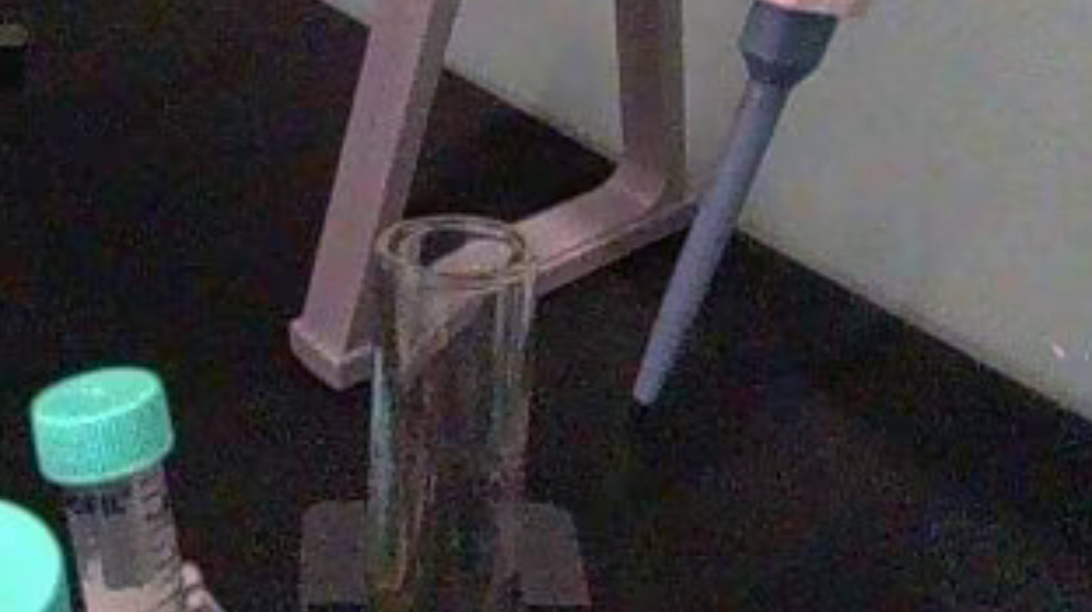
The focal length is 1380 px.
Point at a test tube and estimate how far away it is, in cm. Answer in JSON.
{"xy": [439, 564], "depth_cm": 13.8}
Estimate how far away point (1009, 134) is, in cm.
41.9
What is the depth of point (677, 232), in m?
0.500
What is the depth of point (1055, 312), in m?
0.424
